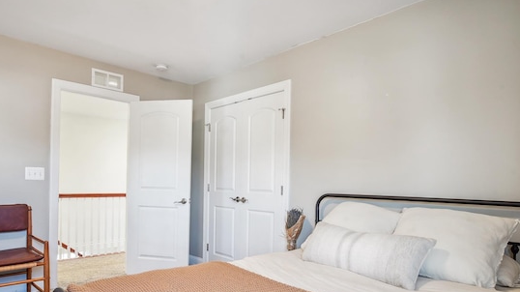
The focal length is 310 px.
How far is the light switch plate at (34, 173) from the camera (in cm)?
301.4
